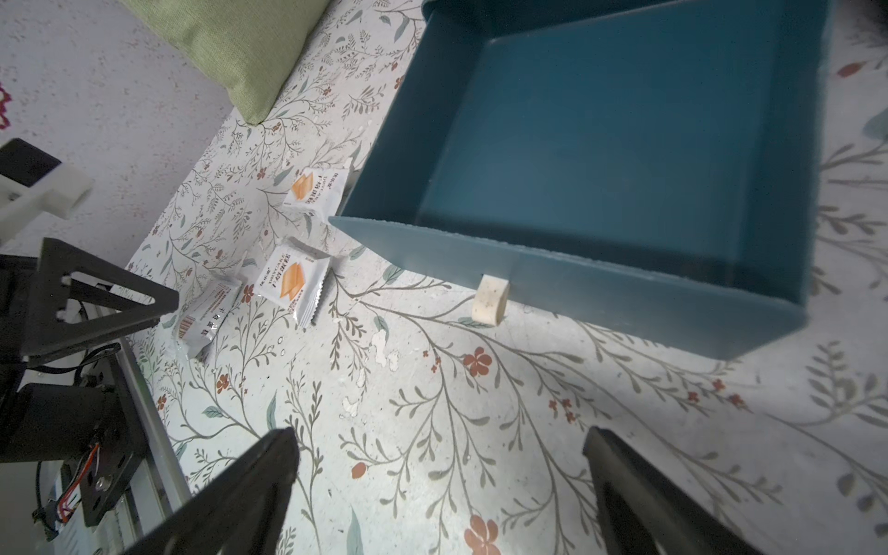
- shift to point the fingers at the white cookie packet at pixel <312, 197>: Left 4.7 in; up 0.7 in.
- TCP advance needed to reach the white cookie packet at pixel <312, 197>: 8.8 in.
